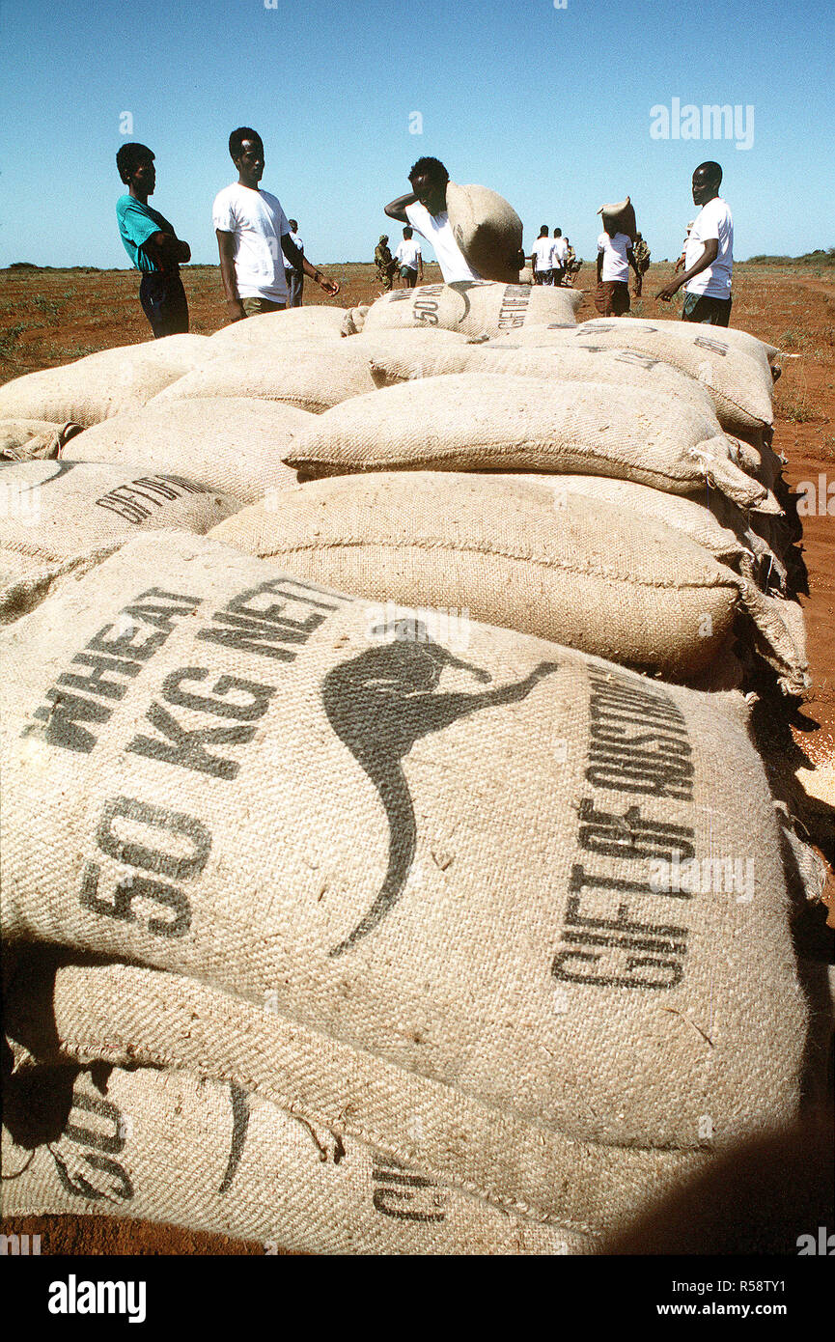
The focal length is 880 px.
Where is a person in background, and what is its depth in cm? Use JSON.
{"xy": [152, 244], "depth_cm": 419.2}
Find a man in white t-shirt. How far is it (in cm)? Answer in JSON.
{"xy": [255, 237], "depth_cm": 452.8}
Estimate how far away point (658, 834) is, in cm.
152.3
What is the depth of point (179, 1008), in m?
1.612
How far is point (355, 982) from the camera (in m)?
1.454
